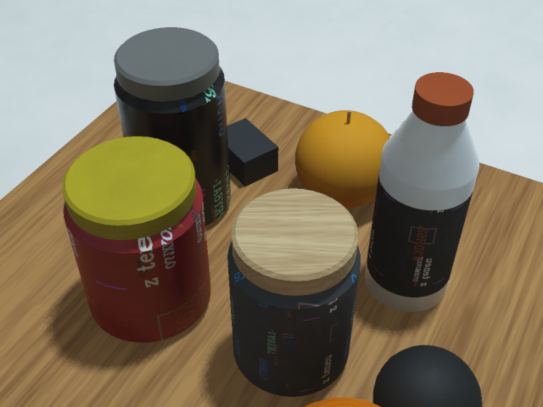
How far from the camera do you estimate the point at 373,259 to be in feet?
1.474

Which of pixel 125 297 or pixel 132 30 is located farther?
pixel 132 30

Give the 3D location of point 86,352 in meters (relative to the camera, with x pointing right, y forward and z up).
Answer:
(-0.113, 0.437, -0.090)

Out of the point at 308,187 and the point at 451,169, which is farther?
the point at 308,187

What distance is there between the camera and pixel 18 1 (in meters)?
0.745

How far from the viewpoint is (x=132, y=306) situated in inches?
16.14

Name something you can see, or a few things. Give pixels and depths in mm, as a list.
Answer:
- block [250,153]: 533 mm

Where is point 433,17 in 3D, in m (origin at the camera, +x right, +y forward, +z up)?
(0.162, 0.722, 0.187)

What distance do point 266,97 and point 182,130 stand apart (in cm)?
19.5

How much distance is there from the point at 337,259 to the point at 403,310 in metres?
0.129

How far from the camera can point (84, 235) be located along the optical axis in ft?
1.259

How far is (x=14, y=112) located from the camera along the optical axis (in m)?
0.609

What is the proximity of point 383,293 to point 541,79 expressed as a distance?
1.001 feet

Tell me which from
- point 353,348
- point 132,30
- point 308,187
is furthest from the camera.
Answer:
point 132,30

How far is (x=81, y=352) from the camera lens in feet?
1.434

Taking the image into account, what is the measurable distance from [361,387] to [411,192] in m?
0.119

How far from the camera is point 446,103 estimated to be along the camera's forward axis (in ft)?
1.186

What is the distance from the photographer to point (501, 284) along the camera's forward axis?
1.559 feet
